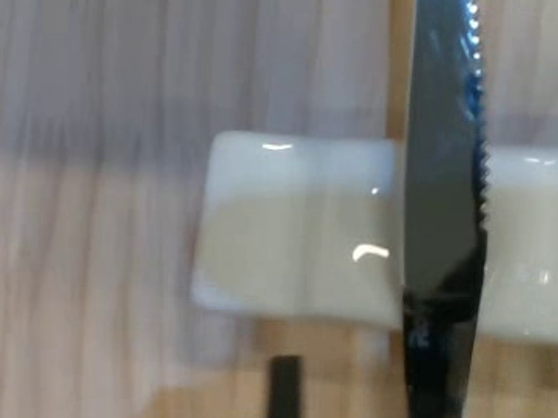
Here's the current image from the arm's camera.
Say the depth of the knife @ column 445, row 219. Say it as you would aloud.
eight inches
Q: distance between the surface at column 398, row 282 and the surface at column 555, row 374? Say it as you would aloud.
two inches
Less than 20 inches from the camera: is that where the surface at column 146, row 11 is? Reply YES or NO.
YES
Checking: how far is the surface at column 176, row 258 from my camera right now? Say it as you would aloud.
nine inches
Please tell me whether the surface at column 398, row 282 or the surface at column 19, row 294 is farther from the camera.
the surface at column 19, row 294
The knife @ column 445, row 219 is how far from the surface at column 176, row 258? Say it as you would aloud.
three inches
